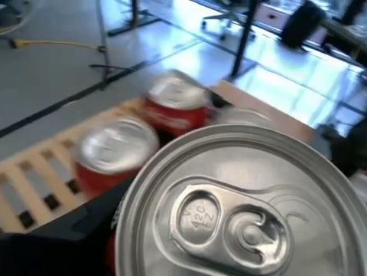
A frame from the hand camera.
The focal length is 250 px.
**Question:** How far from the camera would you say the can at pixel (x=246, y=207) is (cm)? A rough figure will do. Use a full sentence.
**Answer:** Measured from the camera, the can at pixel (x=246, y=207) is 6 centimeters away.

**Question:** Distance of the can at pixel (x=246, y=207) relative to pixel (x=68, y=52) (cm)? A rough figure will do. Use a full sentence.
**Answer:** Between pixel (x=68, y=52) and the can at pixel (x=246, y=207), the distance is 266 centimeters.

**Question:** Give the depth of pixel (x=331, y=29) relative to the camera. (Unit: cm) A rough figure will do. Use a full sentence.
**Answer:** From the viewpoint of this photo, pixel (x=331, y=29) is 81 centimeters away.

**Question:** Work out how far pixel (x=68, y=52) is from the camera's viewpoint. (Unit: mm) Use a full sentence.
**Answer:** From the lens, pixel (x=68, y=52) is about 2338 millimeters away.

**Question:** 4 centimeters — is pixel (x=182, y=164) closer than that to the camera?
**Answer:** nope

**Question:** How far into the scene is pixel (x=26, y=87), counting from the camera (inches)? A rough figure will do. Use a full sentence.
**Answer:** Seen from the camera, pixel (x=26, y=87) lies at a depth of 76 inches.

